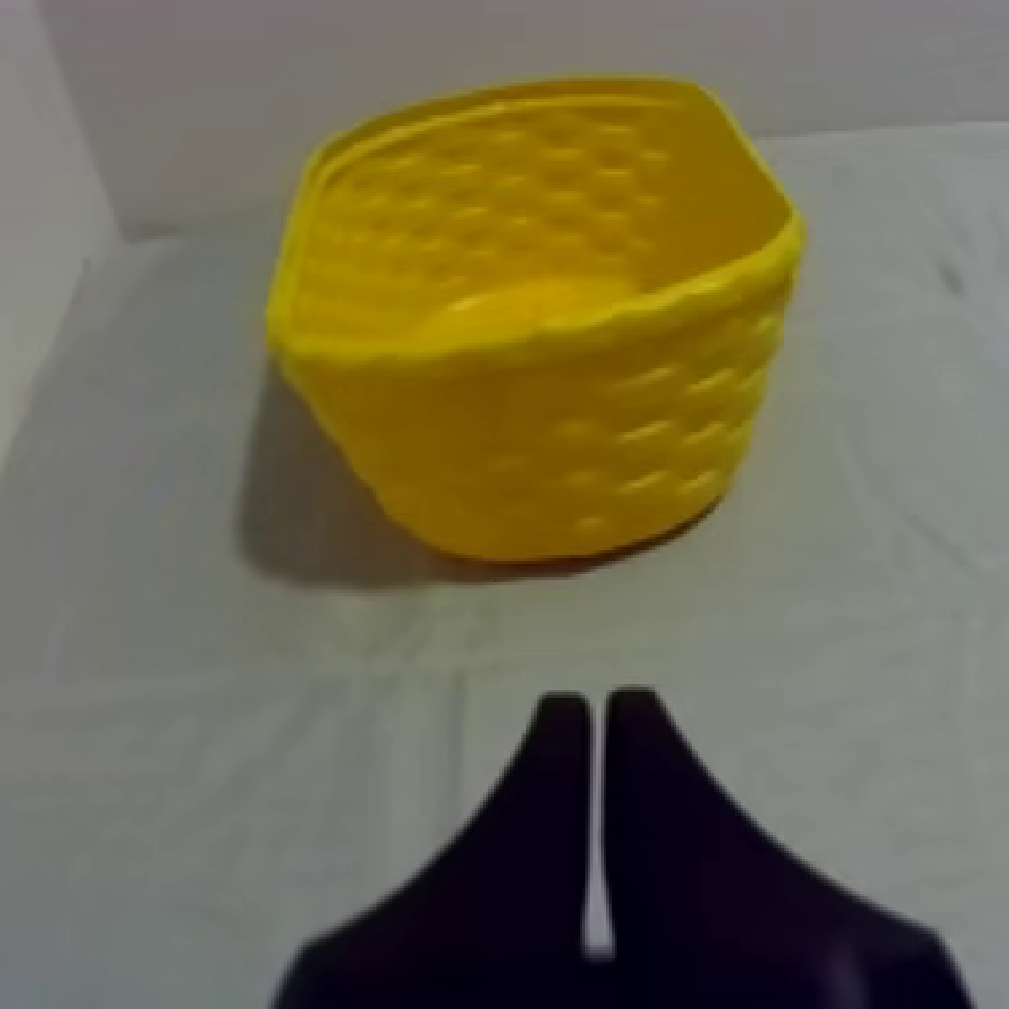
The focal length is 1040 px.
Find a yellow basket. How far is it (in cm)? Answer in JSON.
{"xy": [540, 253], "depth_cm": 53.8}
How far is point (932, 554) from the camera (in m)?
0.376
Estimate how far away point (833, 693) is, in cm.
33.7
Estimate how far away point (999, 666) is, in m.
0.333
